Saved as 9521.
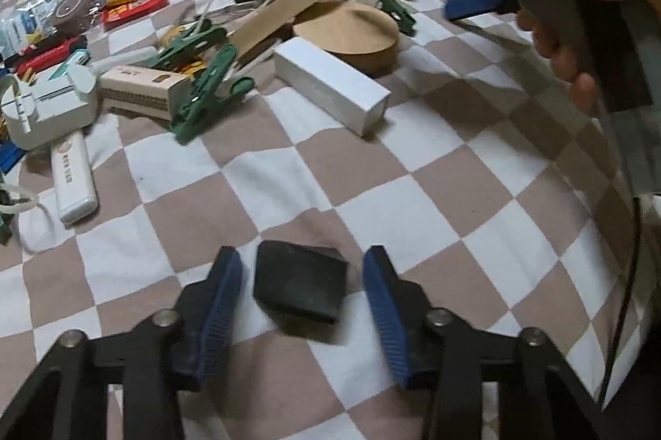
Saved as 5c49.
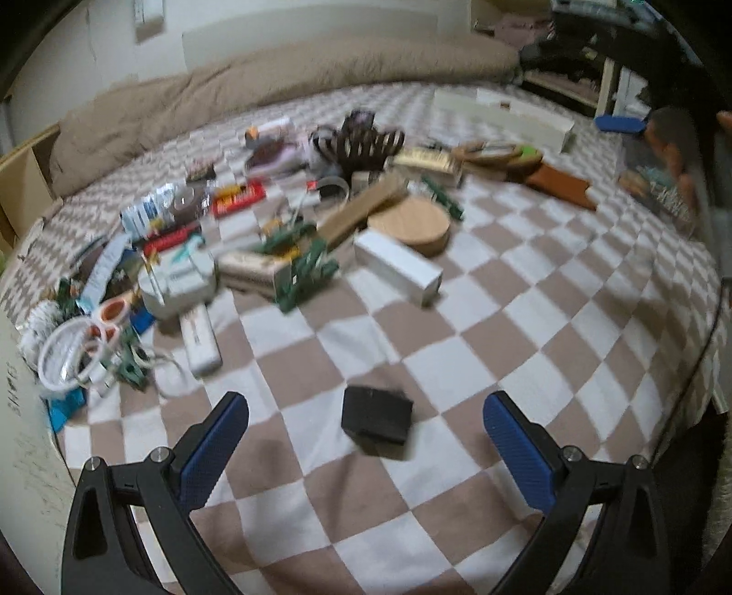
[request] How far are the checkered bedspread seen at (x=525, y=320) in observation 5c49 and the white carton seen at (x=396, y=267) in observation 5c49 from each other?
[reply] 3.7 in
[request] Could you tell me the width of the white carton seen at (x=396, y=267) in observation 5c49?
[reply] 1.0 in
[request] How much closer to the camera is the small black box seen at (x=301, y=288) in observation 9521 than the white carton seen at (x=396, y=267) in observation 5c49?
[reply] 3.1 in
